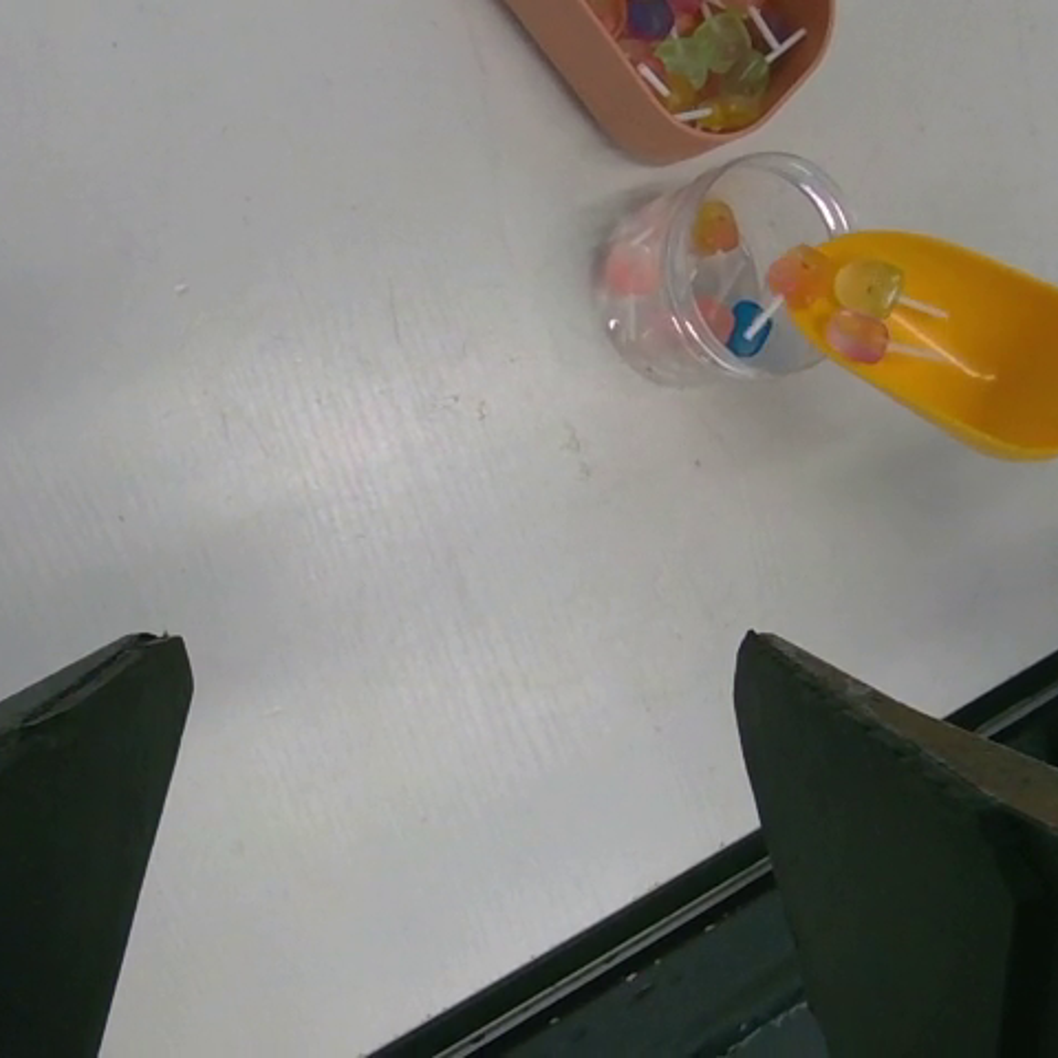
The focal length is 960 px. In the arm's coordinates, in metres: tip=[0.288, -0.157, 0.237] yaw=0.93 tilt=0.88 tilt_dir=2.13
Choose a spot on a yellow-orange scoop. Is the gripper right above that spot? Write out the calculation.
Yellow-orange scoop: at (1039, 386)
Going straight down, the gripper lands at: (224, 546)
Gap right in the image ≈ 0.249 m
Gap up in the image ≈ 0.056 m
Image right, in the arm's axes = (cos(yaw), sin(yaw)) = (cos(0.93), sin(0.93)) = (0.598, 0.802)
Image up, in the arm's axes = (-sin(yaw), cos(yaw)) = (-0.802, 0.598)
Move = gap right * image right + gap up * image up = 0.249 * (0.598, 0.802) + 0.056 * (-0.802, 0.598) = (0.104, 0.233) m
Goal = tip + move = (0.288, -0.157) + (0.104, 0.233) = (0.392, 0.076) m
Distance to move = sqrt(0.104^2 + 0.233^2) = 0.255 m
Lined up (within 0.02 m)? 0.255 >= 0.02, so no
